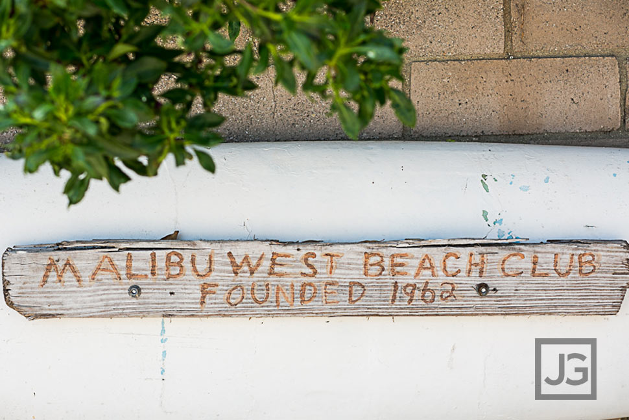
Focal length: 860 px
In the real scene, the surface at [488, 12] and the cinder block at pixel [515, 96] are separated by 0.2 m, point to point.
The depth of the cinder block at pixel [515, 96] is 1.8 m.
The camera's distance to the surface at [281, 341] comes out to 1.6 m.
From the lens, the green leaf at pixel [378, 53] is about 1.1 m away.
In camera coordinates, the surface at [425, 109] has a depth of 1.8 m.
Taking depth into account, the green leaf at pixel [378, 53] and the surface at [10, 248] are 0.8 m apart.
The depth of the surface at [10, 248] is 1.5 m.
